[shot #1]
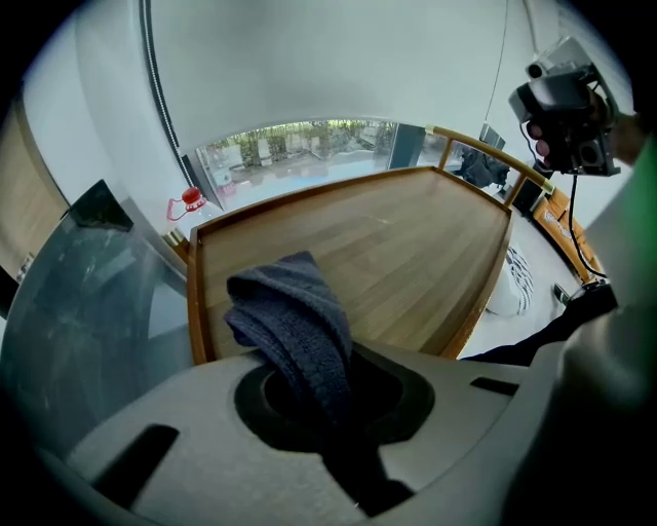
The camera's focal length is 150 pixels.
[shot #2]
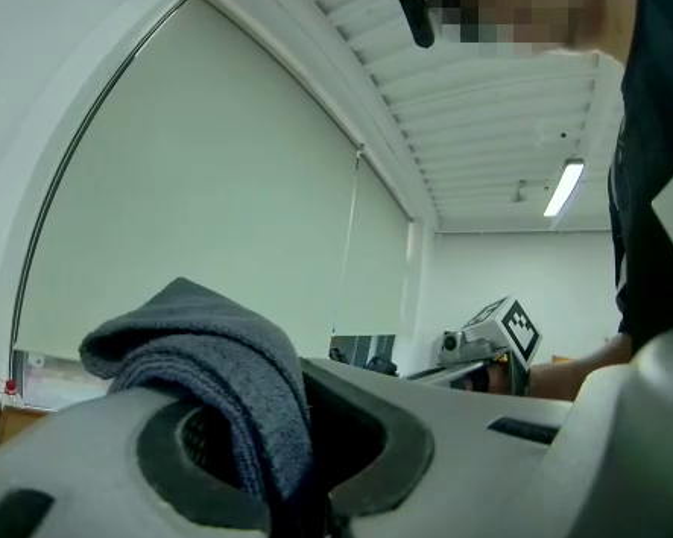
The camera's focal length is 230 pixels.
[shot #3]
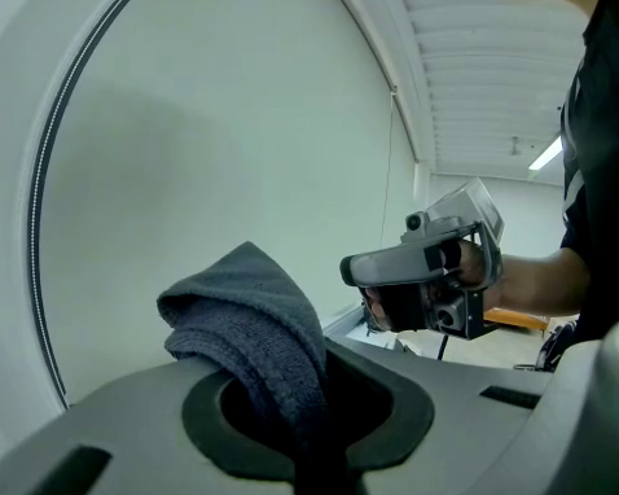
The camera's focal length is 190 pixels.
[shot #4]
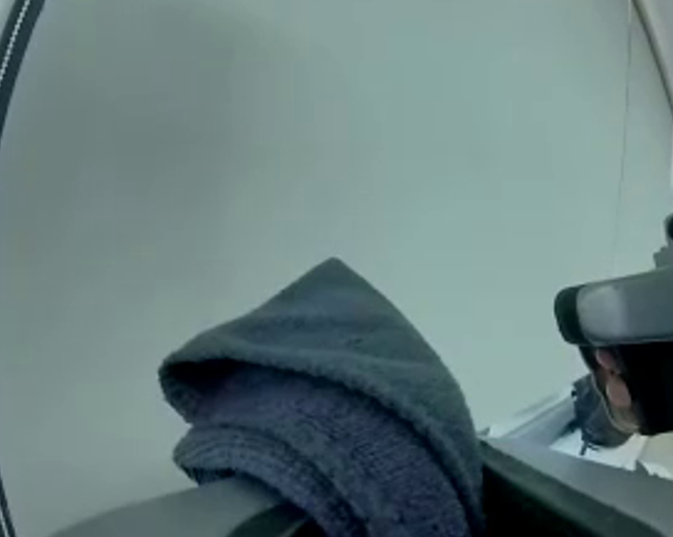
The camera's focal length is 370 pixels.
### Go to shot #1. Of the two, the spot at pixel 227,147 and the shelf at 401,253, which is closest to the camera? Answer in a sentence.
Of the spot at pixel 227,147 and the shelf at 401,253, the shallower in depth is the shelf at 401,253.

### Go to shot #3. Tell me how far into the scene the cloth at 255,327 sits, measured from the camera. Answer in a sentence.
The range from the camera to the cloth at 255,327 is 75 mm.

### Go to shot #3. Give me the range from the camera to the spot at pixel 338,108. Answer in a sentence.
The spot at pixel 338,108 has a depth from the camera of 788 mm.

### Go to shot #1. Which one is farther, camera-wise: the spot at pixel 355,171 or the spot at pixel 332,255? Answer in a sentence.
Depth comparison of the spot at pixel 355,171 and the spot at pixel 332,255: the farther is the spot at pixel 355,171.

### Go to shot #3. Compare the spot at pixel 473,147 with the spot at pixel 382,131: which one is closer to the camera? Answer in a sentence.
Between the spot at pixel 382,131 and the spot at pixel 473,147, the nearer to the camera turns out to be the spot at pixel 382,131.

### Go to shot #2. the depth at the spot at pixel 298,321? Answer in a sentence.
The distance between the lens and the spot at pixel 298,321 is 1407 mm.

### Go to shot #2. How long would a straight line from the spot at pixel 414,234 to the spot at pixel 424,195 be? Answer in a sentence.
Measured point to point, the spot at pixel 414,234 and the spot at pixel 424,195 are 599 mm apart.

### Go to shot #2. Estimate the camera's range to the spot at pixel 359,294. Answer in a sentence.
The photo places the spot at pixel 359,294 at a depth of 2092 mm.

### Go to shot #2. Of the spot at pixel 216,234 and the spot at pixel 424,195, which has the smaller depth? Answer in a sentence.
Comparing the spot at pixel 216,234 with the spot at pixel 424,195, the nearer to the camera is the spot at pixel 216,234.

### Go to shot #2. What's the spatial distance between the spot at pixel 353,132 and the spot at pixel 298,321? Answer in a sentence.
The distance of the spot at pixel 353,132 from the spot at pixel 298,321 is about 1610 mm.

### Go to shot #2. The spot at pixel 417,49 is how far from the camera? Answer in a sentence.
The range from the camera to the spot at pixel 417,49 is 1281 mm.

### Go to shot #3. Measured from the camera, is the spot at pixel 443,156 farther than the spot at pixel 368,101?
yes

